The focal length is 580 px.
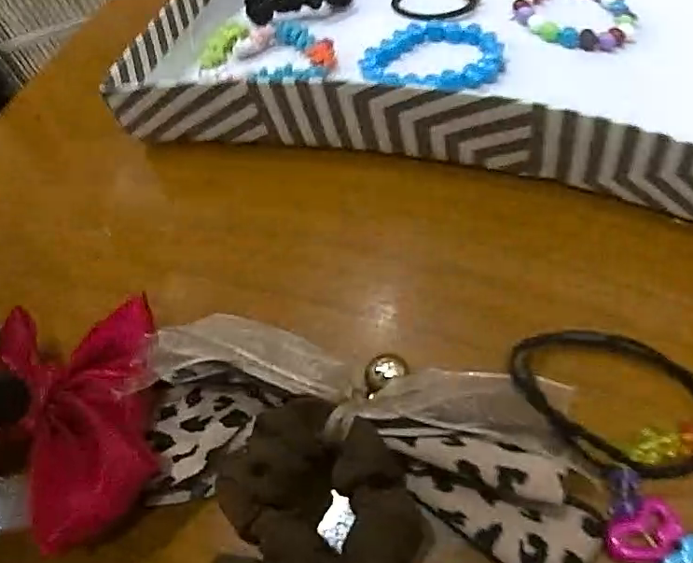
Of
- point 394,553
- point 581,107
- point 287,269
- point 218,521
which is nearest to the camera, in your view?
point 394,553

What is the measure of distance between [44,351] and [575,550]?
7.76 inches

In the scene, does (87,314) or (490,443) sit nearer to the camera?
(490,443)

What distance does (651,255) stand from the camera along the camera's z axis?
176 mm

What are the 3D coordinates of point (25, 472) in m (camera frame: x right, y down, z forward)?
(-0.115, 0.063, 0.172)

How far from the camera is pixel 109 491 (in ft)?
0.445

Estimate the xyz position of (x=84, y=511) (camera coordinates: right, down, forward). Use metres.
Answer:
(-0.071, 0.059, 0.134)

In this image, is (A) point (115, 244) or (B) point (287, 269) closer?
(B) point (287, 269)

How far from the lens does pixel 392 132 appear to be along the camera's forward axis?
0.204m

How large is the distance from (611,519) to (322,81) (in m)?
0.164

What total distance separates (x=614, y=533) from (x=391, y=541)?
0.196 ft

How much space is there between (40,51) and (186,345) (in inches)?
48.26

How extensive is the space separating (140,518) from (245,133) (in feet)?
0.508

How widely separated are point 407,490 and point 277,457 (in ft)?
0.112

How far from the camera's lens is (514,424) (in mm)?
137

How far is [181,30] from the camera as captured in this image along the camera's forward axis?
0.275 m

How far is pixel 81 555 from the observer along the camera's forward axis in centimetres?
15.1

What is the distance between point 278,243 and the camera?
0.204 metres

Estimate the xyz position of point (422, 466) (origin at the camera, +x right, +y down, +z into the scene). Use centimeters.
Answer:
(2.0, 4.6, 13.9)

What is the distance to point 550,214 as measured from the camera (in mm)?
191

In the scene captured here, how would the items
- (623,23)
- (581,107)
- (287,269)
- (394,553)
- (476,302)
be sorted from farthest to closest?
(623,23), (581,107), (287,269), (476,302), (394,553)

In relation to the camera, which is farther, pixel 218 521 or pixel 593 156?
pixel 593 156

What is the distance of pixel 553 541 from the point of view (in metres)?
0.119
